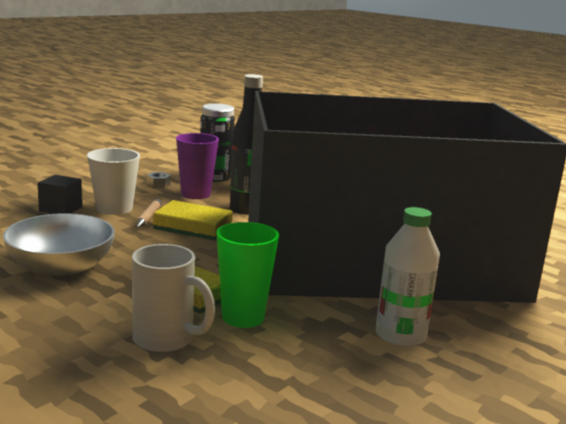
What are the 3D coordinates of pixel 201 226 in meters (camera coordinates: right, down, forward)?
(-0.125, 0.023, 1.104)

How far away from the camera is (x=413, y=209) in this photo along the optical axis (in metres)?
0.825

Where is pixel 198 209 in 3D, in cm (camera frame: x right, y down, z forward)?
(-13.6, -0.3, 115.0)

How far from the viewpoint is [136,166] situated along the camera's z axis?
117.2cm

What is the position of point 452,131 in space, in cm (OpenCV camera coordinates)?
(27.0, -12.8, 115.2)

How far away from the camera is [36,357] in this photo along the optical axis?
30.09 inches

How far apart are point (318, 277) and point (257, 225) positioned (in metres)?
0.123

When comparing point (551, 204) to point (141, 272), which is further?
point (551, 204)

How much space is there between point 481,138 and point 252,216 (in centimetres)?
39.6

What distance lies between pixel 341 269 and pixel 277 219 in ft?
0.360

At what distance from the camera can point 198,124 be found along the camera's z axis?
182.9 cm

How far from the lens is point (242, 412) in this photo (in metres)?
0.699

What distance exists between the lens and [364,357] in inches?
31.94

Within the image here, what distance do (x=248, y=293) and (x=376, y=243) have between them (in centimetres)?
19.3

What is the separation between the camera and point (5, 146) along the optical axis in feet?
4.979

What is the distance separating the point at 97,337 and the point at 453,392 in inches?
15.58

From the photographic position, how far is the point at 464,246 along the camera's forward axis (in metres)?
0.939

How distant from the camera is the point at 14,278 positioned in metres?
0.937

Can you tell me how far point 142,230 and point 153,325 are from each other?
36.6 centimetres
